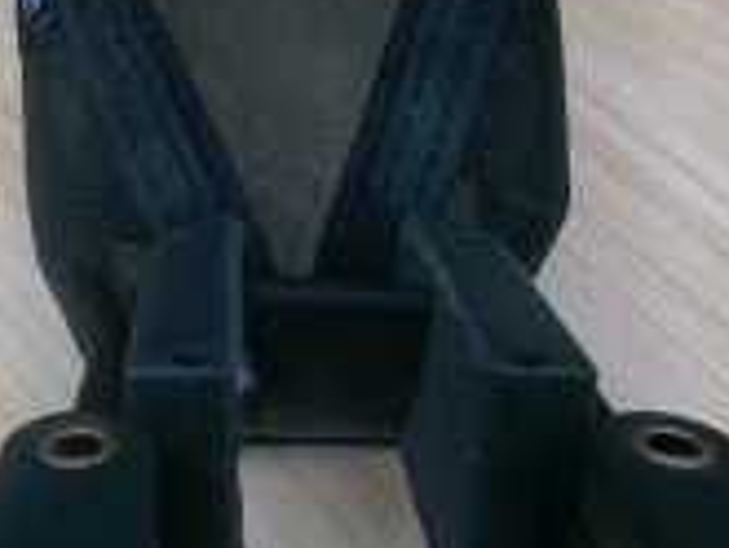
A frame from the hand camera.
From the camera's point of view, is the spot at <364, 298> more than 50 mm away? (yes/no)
yes
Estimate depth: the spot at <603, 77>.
roughly 22.2 cm
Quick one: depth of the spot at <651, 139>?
roughly 21.1 cm
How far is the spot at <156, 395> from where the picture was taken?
roughly 7.4 cm
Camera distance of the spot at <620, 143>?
roughly 21.0 cm
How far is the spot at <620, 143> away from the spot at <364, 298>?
roughly 13.1 cm
